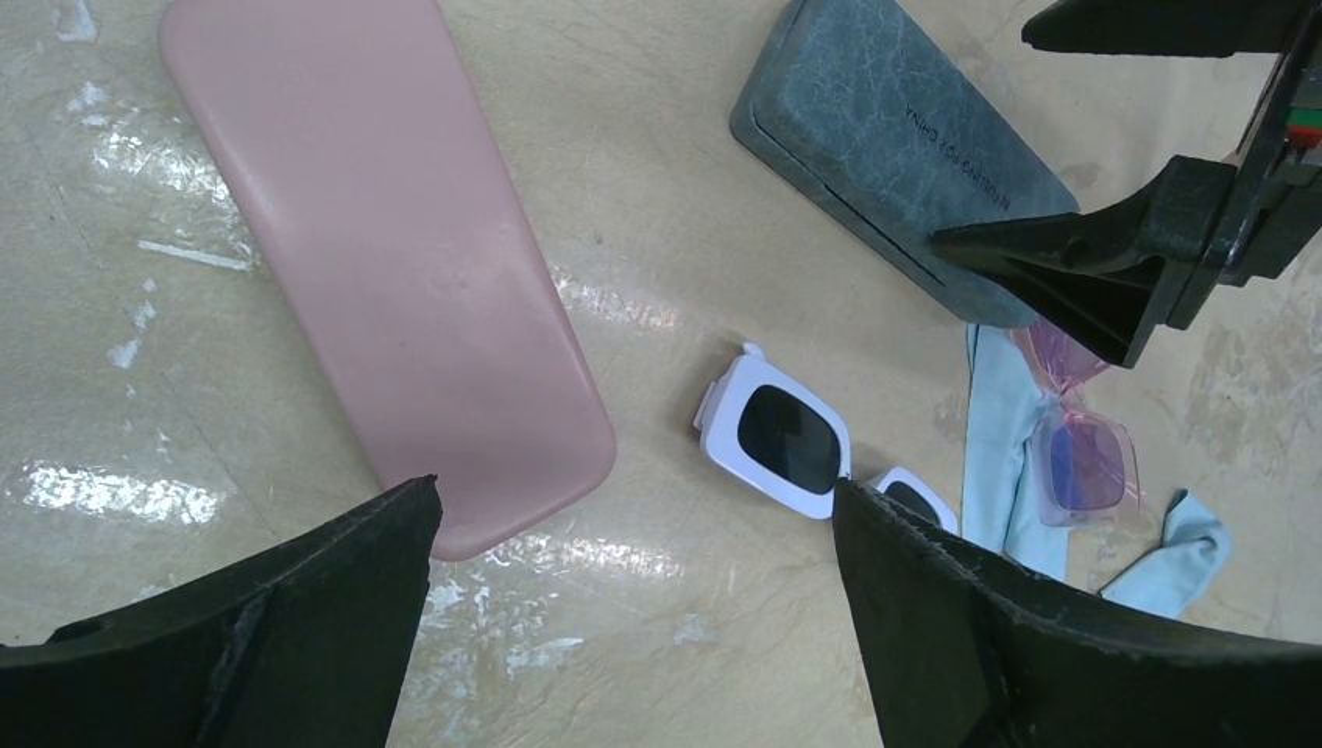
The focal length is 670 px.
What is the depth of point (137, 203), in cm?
18.0
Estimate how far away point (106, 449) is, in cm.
18.2
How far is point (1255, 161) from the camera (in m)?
0.14
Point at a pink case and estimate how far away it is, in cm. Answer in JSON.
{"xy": [323, 81], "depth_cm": 17.1}
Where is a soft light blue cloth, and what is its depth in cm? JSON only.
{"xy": [1163, 583], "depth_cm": 40.2}
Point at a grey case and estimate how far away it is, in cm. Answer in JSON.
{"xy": [866, 117], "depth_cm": 24.1}
